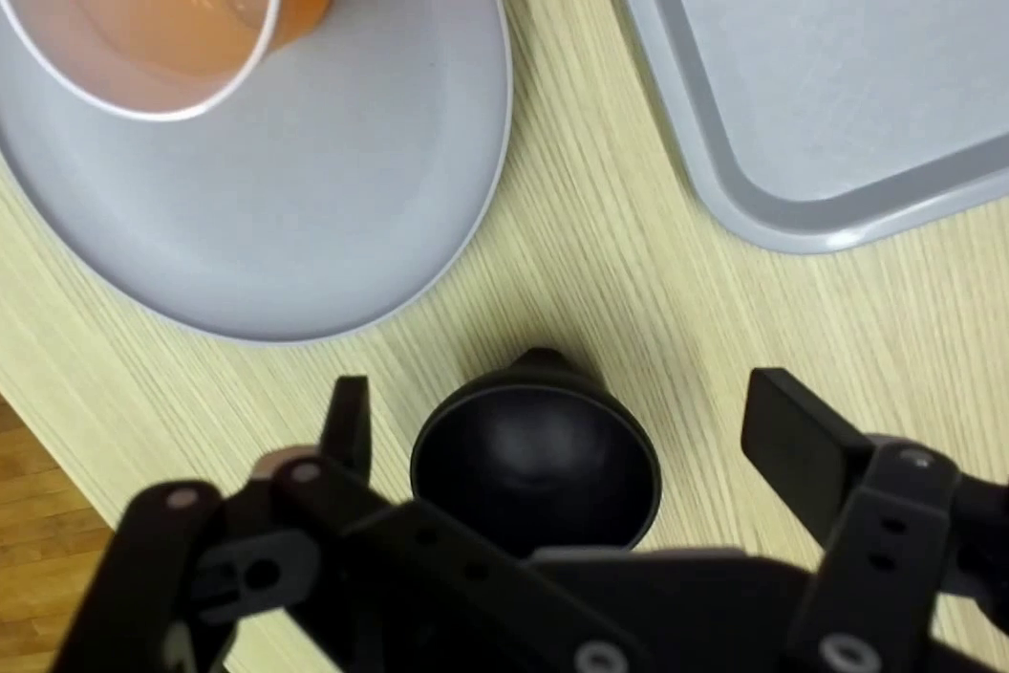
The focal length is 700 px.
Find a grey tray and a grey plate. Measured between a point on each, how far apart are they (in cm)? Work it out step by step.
Grey tray: pixel (716, 176), depth ≈ 30.4 cm
Grey plate: pixel (344, 224), depth ≈ 35.8 cm
Difference in the image plane ≈ 16.8 cm
Depth difference = 35.8 - 30.4 = 5.4 cm
Straight-line distance = √(difference in the image plane² + depth difference²) = √(16.8² + 5.4²) = 17.6 cm
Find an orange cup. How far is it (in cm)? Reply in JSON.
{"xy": [163, 42], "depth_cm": 25.4}
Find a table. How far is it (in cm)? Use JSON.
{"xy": [135, 396], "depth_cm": 43.7}
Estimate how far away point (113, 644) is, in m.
0.082
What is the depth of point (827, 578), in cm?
8.4
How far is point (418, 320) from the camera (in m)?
0.379
